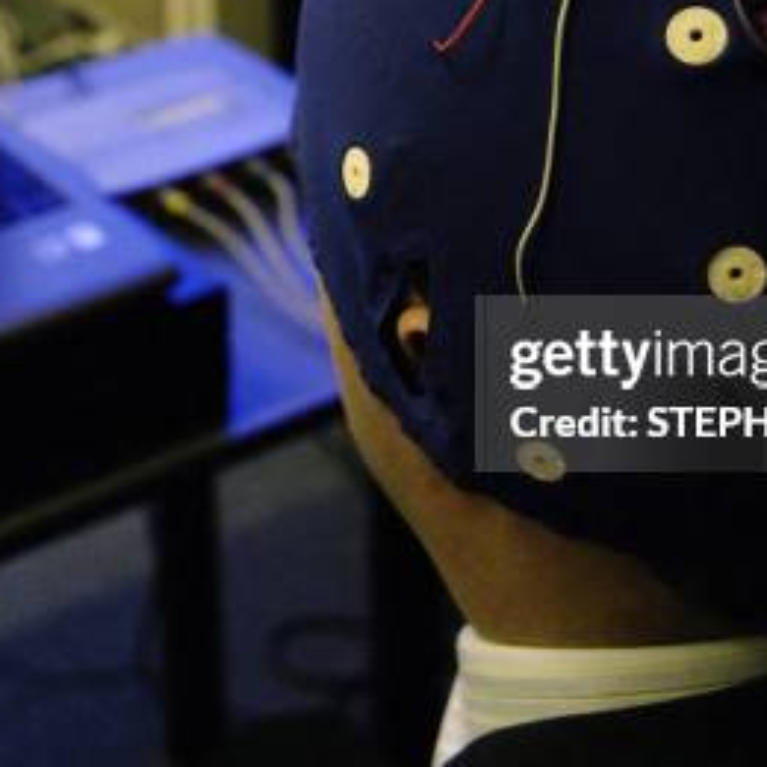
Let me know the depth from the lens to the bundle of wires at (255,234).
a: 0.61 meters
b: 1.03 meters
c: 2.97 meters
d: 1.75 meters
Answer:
d: 1.75 meters
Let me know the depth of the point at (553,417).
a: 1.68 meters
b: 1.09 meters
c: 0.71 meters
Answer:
b: 1.09 meters
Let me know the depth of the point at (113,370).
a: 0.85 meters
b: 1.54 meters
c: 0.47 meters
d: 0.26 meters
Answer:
b: 1.54 meters
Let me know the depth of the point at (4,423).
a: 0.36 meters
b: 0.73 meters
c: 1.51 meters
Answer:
c: 1.51 meters
